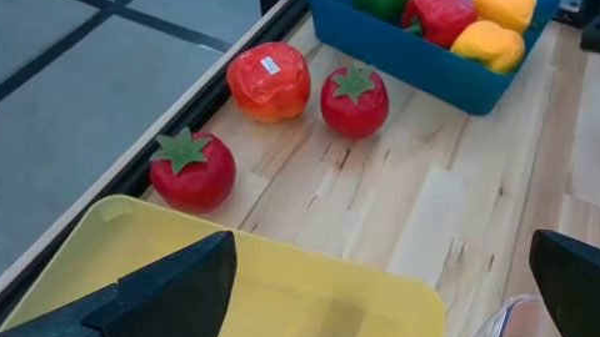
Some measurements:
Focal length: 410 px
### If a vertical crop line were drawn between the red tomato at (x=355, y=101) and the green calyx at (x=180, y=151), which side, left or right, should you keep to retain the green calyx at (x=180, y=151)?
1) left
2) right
1)

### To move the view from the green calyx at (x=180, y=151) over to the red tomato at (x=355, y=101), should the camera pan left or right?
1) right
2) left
1)

